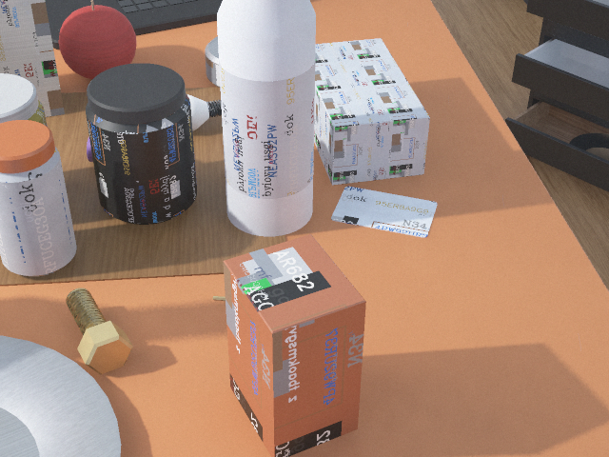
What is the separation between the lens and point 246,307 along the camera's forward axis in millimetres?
568

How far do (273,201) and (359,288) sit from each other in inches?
4.06

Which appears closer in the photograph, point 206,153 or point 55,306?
point 55,306

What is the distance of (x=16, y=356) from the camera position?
2.178 ft

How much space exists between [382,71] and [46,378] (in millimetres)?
441

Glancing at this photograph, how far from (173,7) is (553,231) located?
56.8cm

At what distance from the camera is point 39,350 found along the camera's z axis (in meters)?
0.666

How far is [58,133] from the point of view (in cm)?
92.1

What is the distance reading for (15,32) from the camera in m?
0.883

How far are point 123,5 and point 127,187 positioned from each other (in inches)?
17.16

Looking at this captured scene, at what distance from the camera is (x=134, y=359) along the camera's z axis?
68.1cm

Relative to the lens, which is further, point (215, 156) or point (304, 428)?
point (215, 156)

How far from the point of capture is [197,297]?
0.735 metres

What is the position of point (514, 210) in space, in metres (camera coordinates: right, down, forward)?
(0.188, -0.016, 0.829)

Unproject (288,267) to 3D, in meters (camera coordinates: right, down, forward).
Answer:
(-0.010, 0.024, 0.582)

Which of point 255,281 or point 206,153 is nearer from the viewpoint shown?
point 255,281

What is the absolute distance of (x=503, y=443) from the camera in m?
0.623

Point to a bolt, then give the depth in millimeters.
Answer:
(98, 334), 657 millimeters
